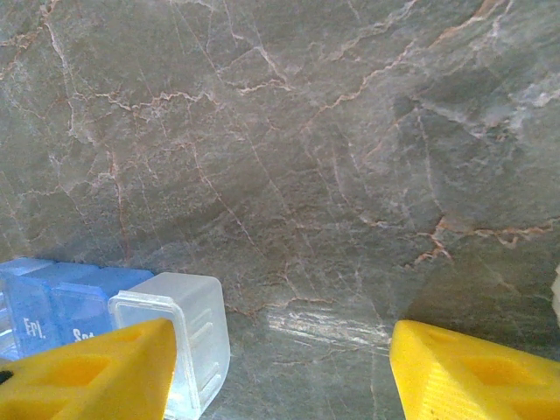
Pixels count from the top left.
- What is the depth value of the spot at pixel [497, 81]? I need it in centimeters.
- About 7.1cm.
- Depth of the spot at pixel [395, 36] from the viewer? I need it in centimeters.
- About 7.7cm.
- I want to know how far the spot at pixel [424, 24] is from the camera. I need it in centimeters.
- About 7.4cm.
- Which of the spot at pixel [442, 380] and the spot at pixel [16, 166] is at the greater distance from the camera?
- The spot at pixel [16, 166].
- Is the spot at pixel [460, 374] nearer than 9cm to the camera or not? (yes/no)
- Yes.
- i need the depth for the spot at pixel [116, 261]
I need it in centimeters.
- About 13.3cm.
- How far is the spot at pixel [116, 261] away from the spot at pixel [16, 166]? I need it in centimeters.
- About 6.6cm.
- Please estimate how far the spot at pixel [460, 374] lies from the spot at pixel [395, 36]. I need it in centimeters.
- About 7.2cm.
